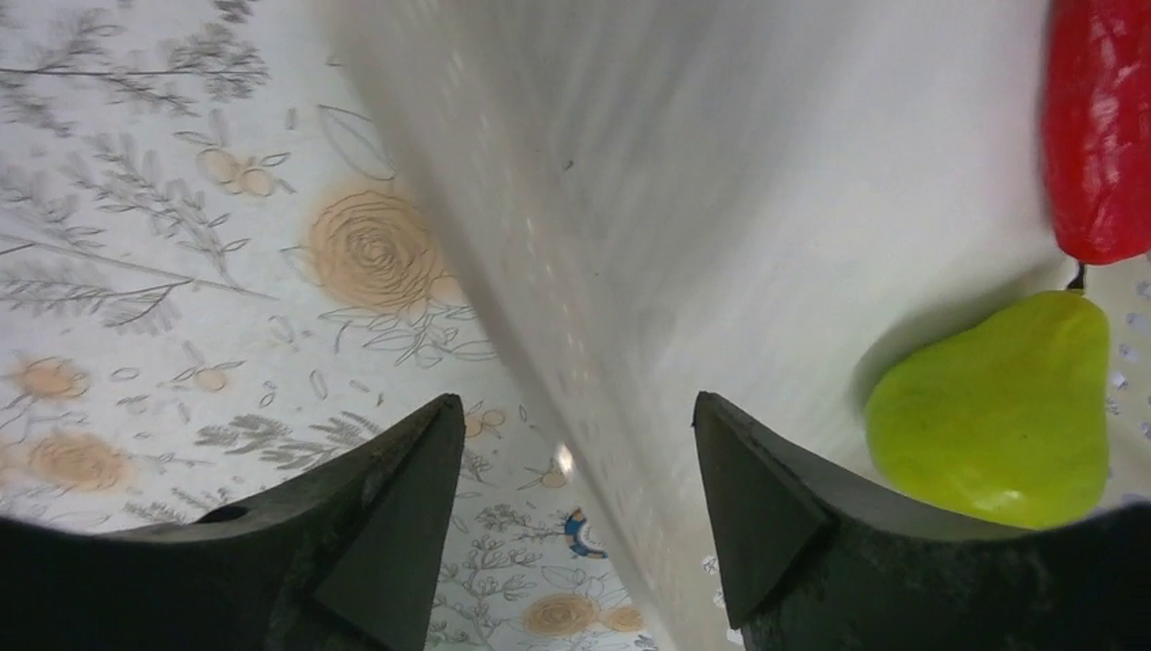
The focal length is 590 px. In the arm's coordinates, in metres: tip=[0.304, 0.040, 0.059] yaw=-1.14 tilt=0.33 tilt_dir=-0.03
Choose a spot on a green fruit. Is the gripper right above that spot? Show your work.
Green fruit: pixel (984, 407)
Spot straight below the gripper: (552, 290)
Error right in the image: about 0.146 m
Error up in the image: about -0.037 m
Image right, in the arm's axes = (cos(yaw), sin(yaw)) = (cos(-1.14), sin(-1.14)) = (0.418, -0.909)
Image up, in the arm's axes = (-sin(yaw), cos(yaw)) = (0.909, 0.418)
Move = error right * image right + error up * image up = 0.146 * (0.418, -0.909) + (-0.037) * (0.909, 0.418) = (0.027, -0.148) m
New position = tip + move = (0.304, 0.040) + (0.027, -0.148) = (0.331, -0.108) m
Length of the move = sqrt(0.027^2 + (-0.148)^2) = 0.150 m
Lined up (within 0.02 m)? 0.150 >= 0.02, so no
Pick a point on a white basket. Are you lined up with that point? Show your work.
White basket: pixel (725, 179)
Spot straight below the gripper: (552, 290)
Error right in the image: about 0.055 m
Error up in the image: about 0.036 m
Image right, in the arm's axes = (cos(yaw), sin(yaw)) = (cos(-1.14), sin(-1.14)) = (0.418, -0.909)
Image up, in the arm's axes = (-sin(yaw), cos(yaw)) = (0.909, 0.418)
Move = error right * image right + error up * image up = 0.055 * (0.418, -0.909) + 0.036 * (0.909, 0.418) = (0.056, -0.035) m
New position = tip + move = (0.304, 0.040) + (0.056, -0.035) = (0.360, 0.005) m
Length of the move = sqrt(0.056^2 + (-0.035)^2) = 0.066 m
Lined up (within 0.02 m)? 0.066 >= 0.02, so no
